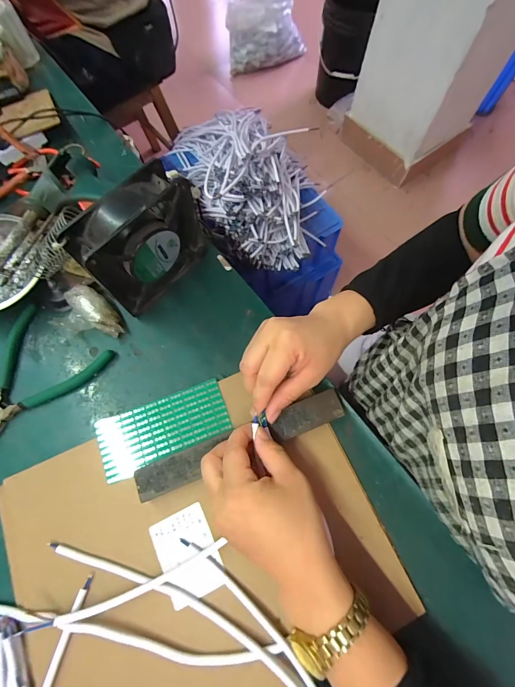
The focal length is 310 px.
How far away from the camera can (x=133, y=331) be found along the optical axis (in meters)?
0.352

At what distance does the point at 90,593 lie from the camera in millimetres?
261

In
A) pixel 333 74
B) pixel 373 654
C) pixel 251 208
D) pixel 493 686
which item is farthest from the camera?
pixel 333 74

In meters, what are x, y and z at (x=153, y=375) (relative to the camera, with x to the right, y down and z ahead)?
(-0.114, 0.035, 0.337)

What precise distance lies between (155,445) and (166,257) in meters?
0.193

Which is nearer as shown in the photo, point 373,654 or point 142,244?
point 373,654

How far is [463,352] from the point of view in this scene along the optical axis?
0.184m

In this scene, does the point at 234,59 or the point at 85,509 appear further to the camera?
the point at 234,59

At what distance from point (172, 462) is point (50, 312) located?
22.9 cm

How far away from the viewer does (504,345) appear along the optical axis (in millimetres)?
169

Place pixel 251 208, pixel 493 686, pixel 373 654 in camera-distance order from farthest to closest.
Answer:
pixel 251 208, pixel 493 686, pixel 373 654

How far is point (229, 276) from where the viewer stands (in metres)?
0.376

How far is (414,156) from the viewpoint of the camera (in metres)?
1.395

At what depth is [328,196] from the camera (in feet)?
5.201

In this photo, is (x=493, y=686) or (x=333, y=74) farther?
(x=333, y=74)

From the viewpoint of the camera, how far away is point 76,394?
0.329m

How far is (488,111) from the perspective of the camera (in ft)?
5.482

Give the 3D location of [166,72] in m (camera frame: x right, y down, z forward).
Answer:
(-0.276, -0.824, 0.938)

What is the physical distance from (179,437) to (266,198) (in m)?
0.503

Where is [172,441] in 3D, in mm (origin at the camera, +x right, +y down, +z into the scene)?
(-84, 97, 304)

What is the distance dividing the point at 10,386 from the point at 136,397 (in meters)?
0.134

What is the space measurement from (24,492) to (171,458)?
14.3cm

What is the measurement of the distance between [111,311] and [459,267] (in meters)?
0.384
